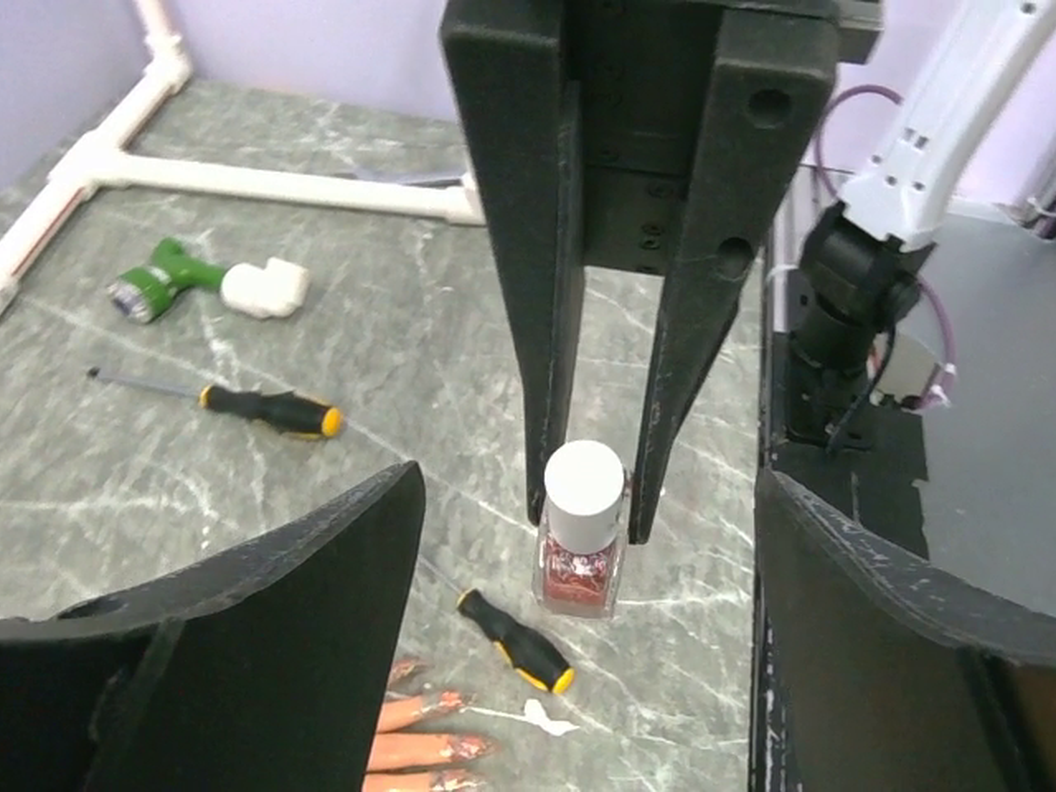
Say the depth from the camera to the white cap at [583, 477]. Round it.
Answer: approx. 5 inches
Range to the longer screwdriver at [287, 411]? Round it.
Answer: approx. 20 inches
